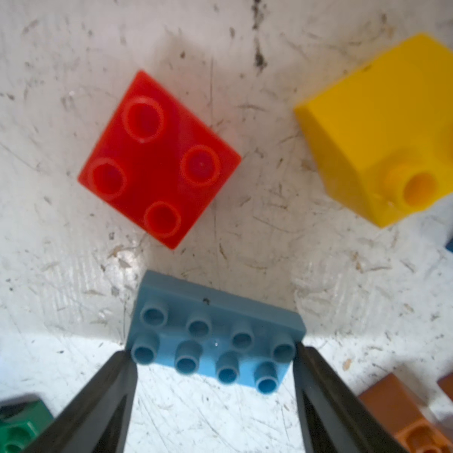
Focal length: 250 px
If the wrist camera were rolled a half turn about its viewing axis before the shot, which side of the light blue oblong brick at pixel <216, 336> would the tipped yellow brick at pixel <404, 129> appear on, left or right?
left
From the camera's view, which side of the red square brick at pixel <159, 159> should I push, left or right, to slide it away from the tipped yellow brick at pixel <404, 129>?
right
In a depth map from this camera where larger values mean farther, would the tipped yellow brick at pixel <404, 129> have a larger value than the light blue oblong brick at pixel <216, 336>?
no
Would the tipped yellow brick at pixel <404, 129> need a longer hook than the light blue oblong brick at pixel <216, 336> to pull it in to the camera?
no
